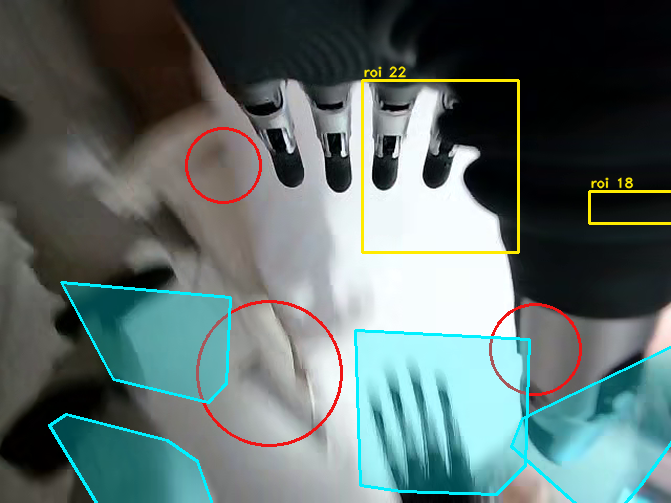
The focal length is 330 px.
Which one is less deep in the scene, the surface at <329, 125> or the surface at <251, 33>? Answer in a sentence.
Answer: Checking the surface at <329, 125> against the surface at <251, 33>, the one with less depth is the surface at <251, 33>.
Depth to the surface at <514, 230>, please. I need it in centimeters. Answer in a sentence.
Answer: Looking through the camera, the surface at <514, 230> is about 7.1 cm away.
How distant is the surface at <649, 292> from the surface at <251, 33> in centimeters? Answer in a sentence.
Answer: The surface at <649, 292> lies at a distance from the surface at <251, 33> of about 10.4 cm.
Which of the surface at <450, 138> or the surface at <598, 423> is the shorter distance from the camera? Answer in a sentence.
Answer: Of the surface at <450, 138> and the surface at <598, 423>, the one in front from the camera's view is the surface at <450, 138>.
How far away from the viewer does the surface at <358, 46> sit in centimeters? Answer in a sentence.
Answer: The surface at <358, 46> lies at roughly 6.7 cm from the camera.
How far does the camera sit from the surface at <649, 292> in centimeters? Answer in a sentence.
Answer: From where the picture was taken, the surface at <649, 292> is about 7.3 cm away.
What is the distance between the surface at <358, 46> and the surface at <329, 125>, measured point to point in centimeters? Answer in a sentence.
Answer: From the surface at <358, 46> to the surface at <329, 125> it is 9.3 cm.
